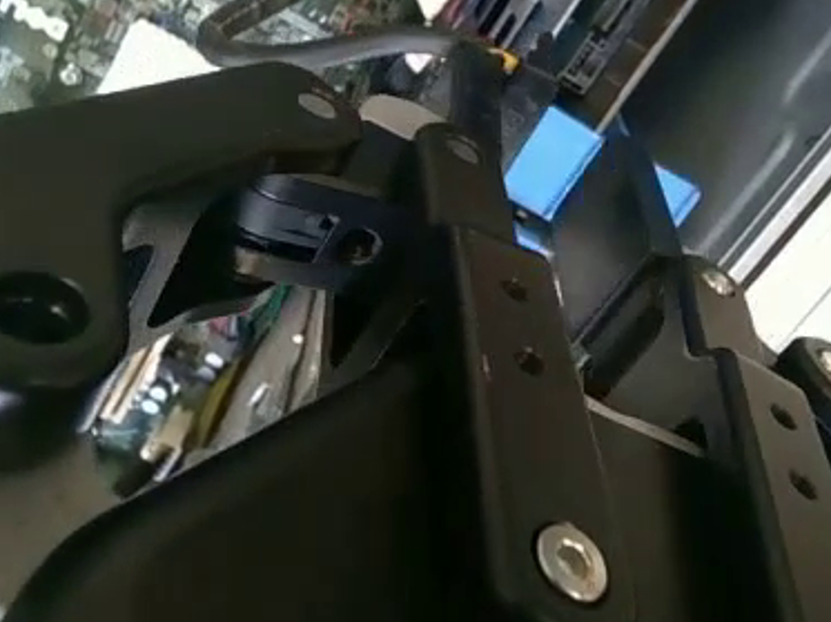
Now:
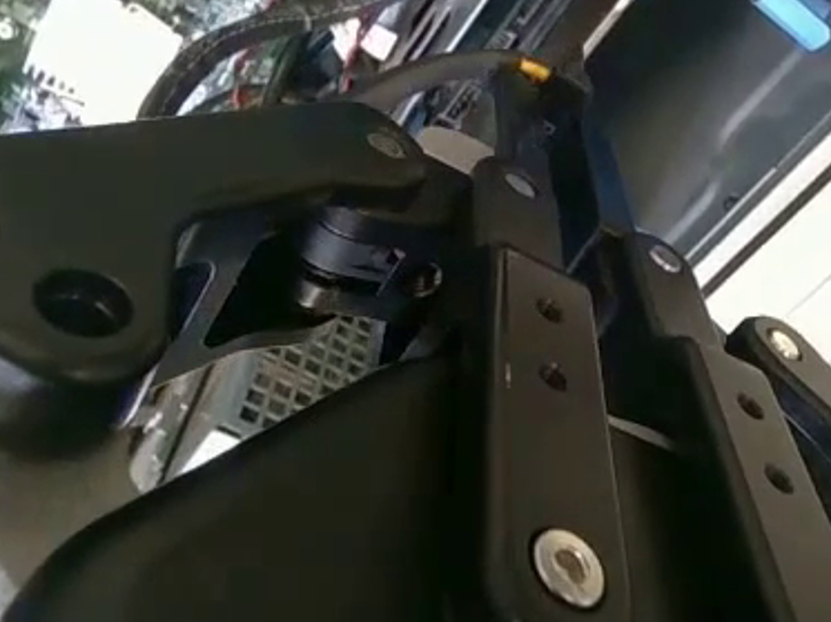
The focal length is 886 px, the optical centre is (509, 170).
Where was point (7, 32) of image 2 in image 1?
[72, 79]
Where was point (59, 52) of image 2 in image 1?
hidden
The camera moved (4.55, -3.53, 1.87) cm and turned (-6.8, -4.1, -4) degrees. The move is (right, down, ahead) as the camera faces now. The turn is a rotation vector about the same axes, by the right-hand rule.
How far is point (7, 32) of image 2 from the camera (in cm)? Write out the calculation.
Same point in image 1: (72, 79)
Lens distortion: small
With the camera's turn undone = (72, 79) rotated by (6.8, 4.1, 4) degrees = (151, -52)
Parallax in x = 151 - 7 = 144 px
Pixels from centre = 151 - 509 = -358 px
Depth = (focal length × move right - pixels from centre × move ahead) / parallax = (886 × 4.55 - (-358) × 1.87) / 144 = (4031.3 - (-669.46)) / 144 = 4700.76 / 144 = 32.6 cm
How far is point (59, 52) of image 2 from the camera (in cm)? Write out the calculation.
Same point in image 1: hidden, so can't triangulate
Depth by eye ≈ 32.2 cm
